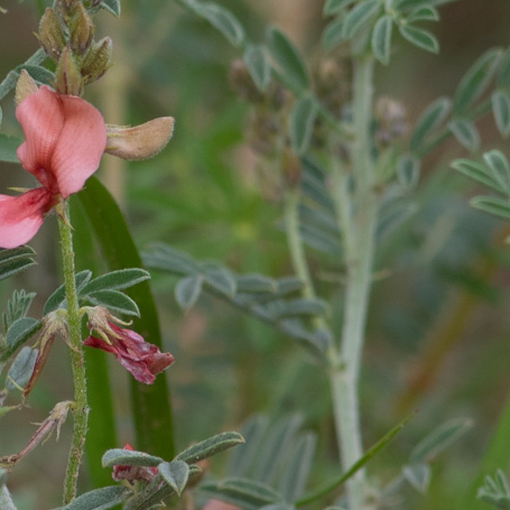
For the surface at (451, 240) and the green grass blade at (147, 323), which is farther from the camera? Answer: That's the surface at (451, 240).
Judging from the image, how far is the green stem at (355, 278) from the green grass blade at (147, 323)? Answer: Roughly 3.1 centimeters.
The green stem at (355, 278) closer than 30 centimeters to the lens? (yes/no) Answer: yes
